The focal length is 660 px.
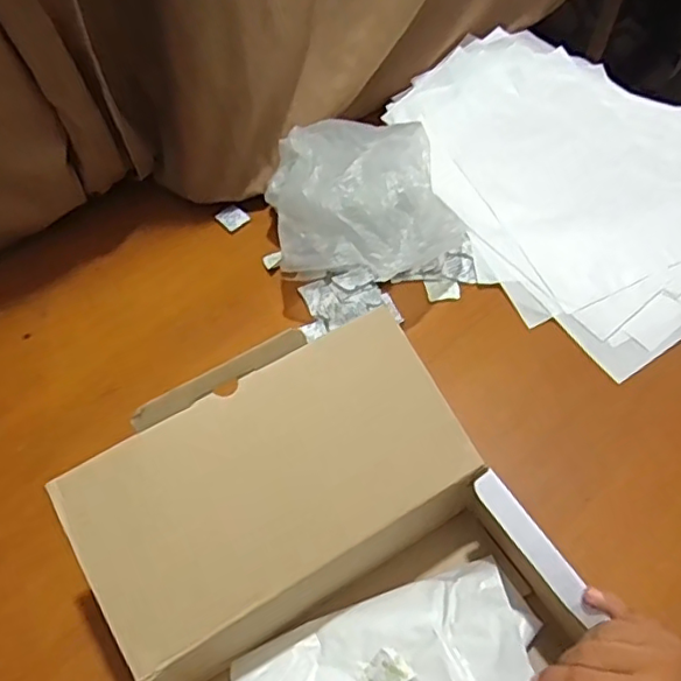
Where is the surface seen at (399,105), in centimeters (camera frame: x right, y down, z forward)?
(7.1, -28.2, 78.9)

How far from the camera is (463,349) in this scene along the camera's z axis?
0.668 metres

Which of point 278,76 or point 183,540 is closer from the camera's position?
point 183,540

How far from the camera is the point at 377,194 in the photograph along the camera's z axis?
61.8cm

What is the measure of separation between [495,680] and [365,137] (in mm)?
480

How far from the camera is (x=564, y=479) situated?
0.610 meters

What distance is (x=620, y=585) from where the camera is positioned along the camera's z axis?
57.0cm

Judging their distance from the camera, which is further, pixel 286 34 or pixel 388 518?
pixel 286 34

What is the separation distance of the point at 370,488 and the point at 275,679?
0.511 ft

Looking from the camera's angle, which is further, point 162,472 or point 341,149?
point 341,149

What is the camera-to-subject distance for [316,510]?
0.482 metres

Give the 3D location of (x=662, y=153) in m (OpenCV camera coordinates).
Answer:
(0.364, -0.211, 0.742)

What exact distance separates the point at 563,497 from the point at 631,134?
16.92 inches

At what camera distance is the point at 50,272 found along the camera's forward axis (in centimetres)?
73.3

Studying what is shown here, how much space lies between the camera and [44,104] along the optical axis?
60.4 cm

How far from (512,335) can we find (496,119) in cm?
28.9

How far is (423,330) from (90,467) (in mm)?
359

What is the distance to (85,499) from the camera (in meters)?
0.442

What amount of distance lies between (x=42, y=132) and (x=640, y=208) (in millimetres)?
615

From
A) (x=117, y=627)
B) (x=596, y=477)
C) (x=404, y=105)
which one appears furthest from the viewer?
(x=404, y=105)

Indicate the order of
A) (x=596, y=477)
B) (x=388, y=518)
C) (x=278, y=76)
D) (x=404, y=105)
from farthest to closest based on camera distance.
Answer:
1. (x=404, y=105)
2. (x=278, y=76)
3. (x=596, y=477)
4. (x=388, y=518)

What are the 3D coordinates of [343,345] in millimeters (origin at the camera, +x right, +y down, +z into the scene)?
(2, 4, 497)

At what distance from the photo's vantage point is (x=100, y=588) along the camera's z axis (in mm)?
431
